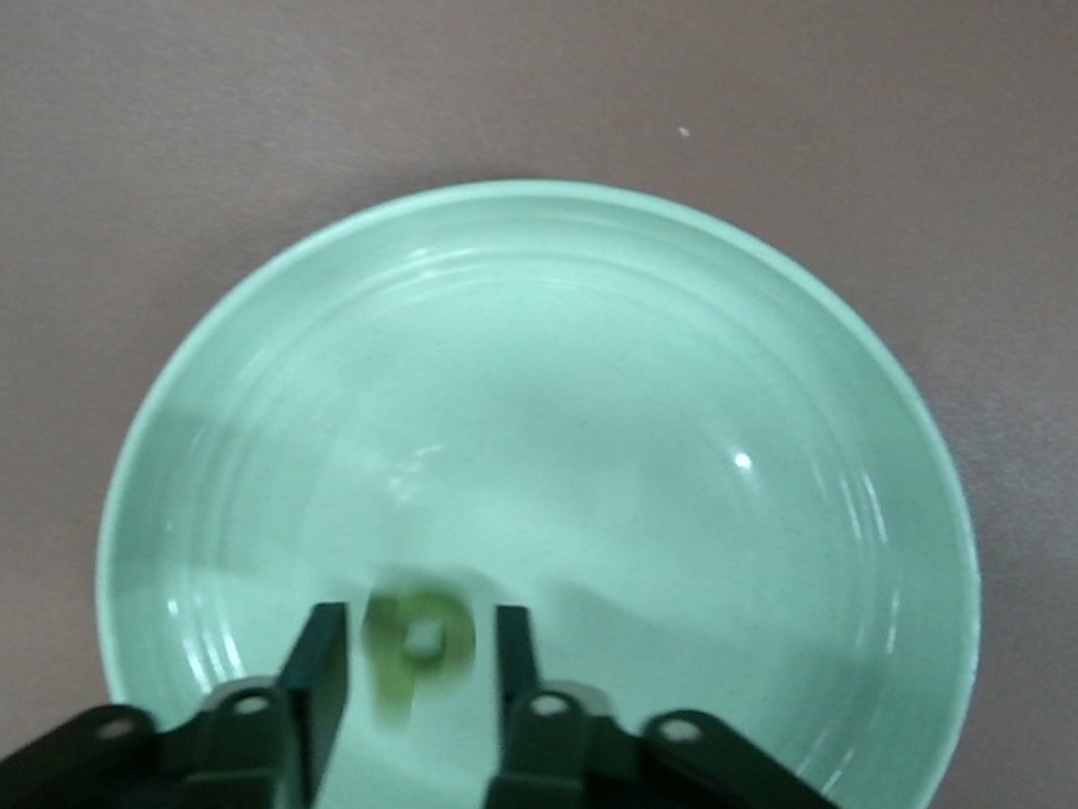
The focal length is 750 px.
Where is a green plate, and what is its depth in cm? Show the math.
Location: (693, 401)
Edge pixels: (103, 513), (968, 513)
Size in the image = 968 − 103 = 865 px
True size ≈ 19.2 cm
Depth = focal length × true size ÷ size in the image = 750 × 19.2 ÷ 865 = 16.6 cm
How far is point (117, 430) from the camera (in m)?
0.198
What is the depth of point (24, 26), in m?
0.184
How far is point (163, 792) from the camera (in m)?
0.105
